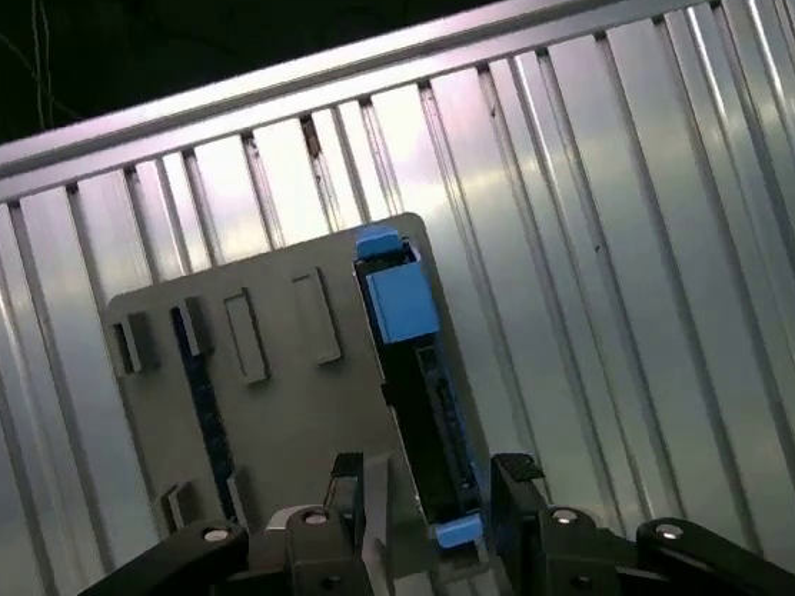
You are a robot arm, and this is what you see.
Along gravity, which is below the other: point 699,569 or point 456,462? point 456,462
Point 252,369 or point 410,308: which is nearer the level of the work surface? point 252,369
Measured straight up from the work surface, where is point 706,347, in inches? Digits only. 0.0
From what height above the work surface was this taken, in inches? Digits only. 14.4
